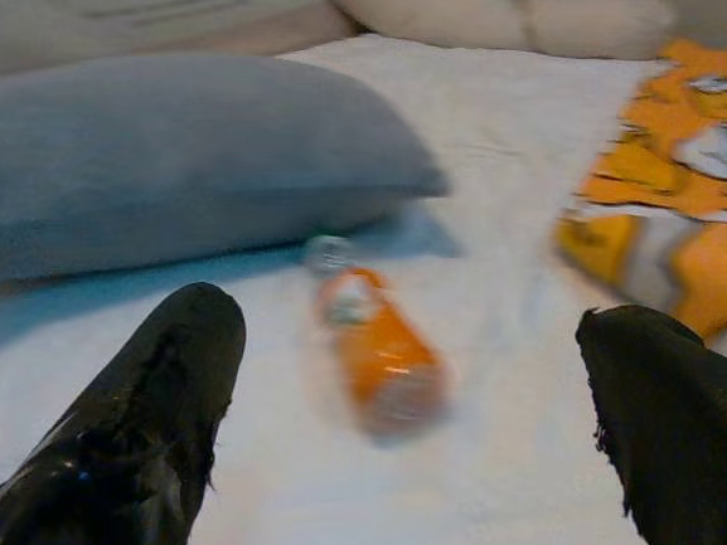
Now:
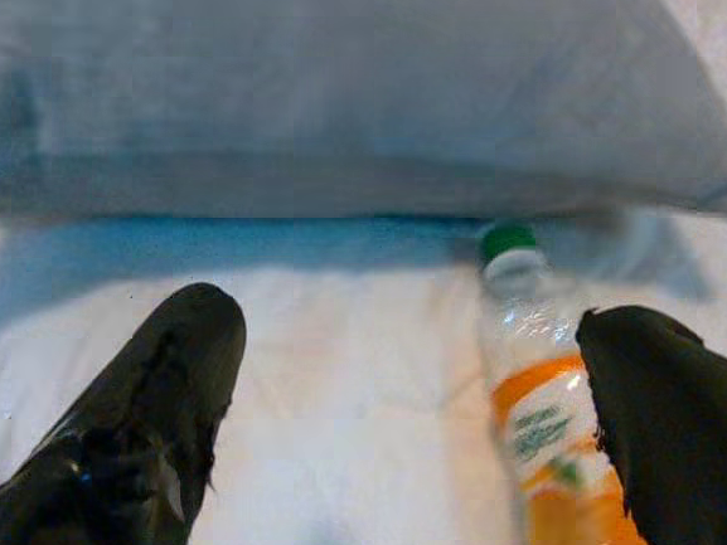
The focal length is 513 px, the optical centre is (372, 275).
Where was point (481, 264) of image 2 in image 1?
[314, 263]
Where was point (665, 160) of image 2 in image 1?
[388, 167]
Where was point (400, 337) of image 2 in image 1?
[263, 311]
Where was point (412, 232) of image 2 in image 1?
[265, 254]
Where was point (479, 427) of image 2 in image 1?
[319, 344]
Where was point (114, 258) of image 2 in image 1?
[51, 310]
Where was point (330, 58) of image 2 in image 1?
[180, 141]
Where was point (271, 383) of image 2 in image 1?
hidden
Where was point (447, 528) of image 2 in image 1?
[303, 396]
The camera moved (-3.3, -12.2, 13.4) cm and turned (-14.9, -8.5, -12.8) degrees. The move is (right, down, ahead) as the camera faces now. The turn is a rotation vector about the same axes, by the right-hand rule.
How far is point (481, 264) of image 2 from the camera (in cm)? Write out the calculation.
Match in image 1: (314, 263)
Lens distortion: small
Without the rotation = (314, 263) rotated by (14.9, 8.5, 12.8) degrees = (409, 122)
Parallax in y = 122 - 264 = -142 px
Pixels from centre = 122 - 275 = -153 px
Depth = (focal length * move down - pixels from centre * move ahead) / parallax = (513 * (-12.2) - (-153) * 13.4) / (-142) = (-6258.6 - (-2050.2)) / (-142) = -4208.4 / (-142) = 29.6 cm
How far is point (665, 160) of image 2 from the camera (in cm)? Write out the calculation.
Match in image 1: (388, 167)
Lens distortion: small
Without the rotation = (388, 167) rotated by (14.9, 8.5, 12.8) degrees = (513, 29)
Parallax in x = 513 - 665 = -152 px
Pixels from centre = 513 - 372 = 141 px
Depth = (focal length * move right - pixels from centre * move ahead) / parallax = (513 * (-3.3) - 141 * 13.4) / (-152) = (-1692.9 - 1889.4) / (-152) = -3582.3 / (-152) = 23.6 cm
